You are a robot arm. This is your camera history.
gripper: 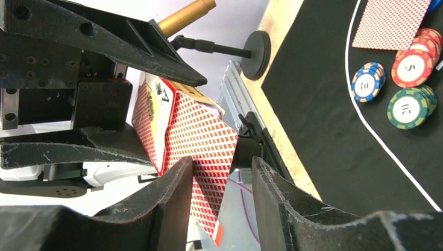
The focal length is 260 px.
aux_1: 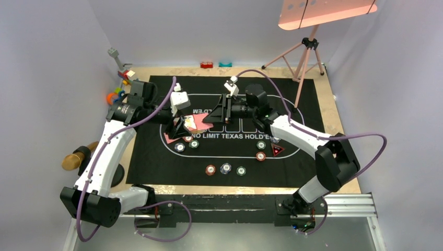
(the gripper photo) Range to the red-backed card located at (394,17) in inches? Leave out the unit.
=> 11.7
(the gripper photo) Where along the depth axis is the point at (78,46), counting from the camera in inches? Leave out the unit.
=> 6.4
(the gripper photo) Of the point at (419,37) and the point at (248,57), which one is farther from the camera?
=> point at (248,57)
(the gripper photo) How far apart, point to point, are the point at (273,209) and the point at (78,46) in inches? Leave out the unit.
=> 6.0
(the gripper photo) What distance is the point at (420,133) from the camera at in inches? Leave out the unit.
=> 10.5
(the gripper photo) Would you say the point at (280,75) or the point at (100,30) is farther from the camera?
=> point at (280,75)
